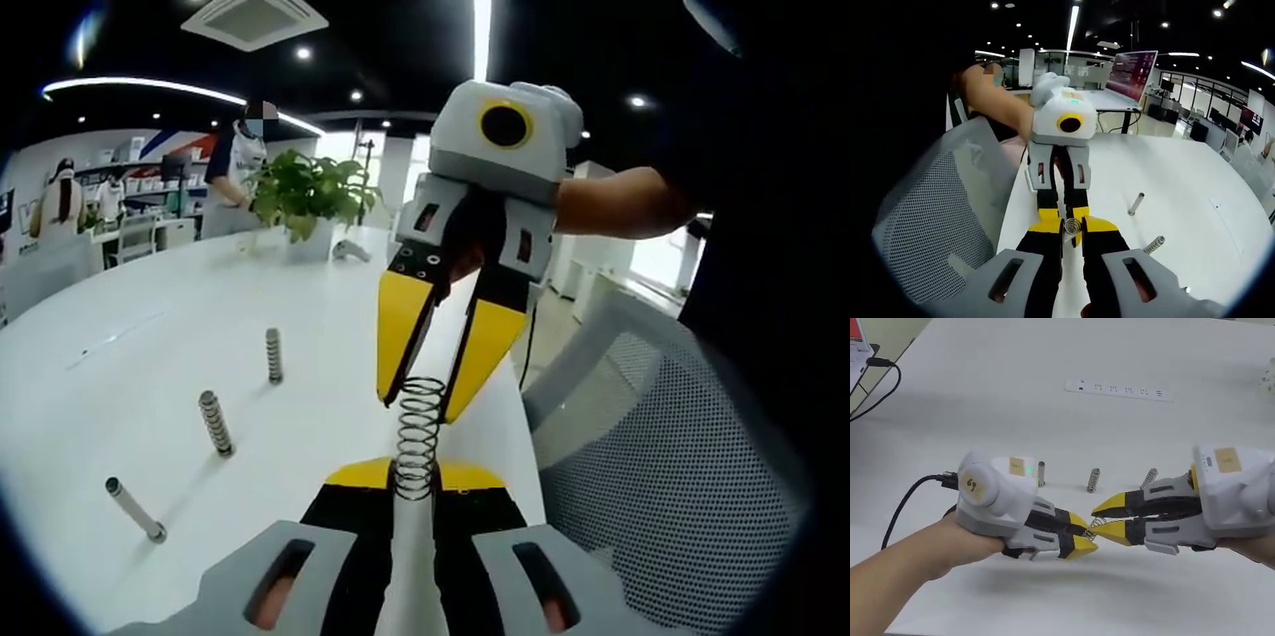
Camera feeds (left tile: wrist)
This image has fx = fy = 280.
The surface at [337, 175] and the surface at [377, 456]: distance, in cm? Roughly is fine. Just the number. 72
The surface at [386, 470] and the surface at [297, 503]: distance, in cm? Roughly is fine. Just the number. 11
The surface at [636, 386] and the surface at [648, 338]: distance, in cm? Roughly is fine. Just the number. 5
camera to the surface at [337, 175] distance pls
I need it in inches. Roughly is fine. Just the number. 26
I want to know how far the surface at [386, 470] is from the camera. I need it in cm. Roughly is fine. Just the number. 9
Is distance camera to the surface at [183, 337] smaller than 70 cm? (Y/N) Y
